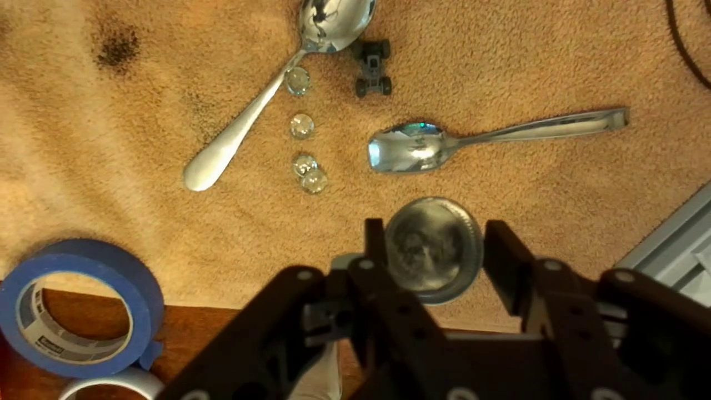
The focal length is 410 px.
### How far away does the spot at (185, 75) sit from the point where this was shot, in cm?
28.3

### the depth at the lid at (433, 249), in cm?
18.1

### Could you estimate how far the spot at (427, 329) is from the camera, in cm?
8.9

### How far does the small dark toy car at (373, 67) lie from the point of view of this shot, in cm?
28.2

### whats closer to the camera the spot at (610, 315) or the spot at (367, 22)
spot at (610, 315)

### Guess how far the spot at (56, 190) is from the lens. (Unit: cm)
29.7

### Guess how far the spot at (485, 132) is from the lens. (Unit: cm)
31.2

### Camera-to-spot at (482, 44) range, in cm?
29.6

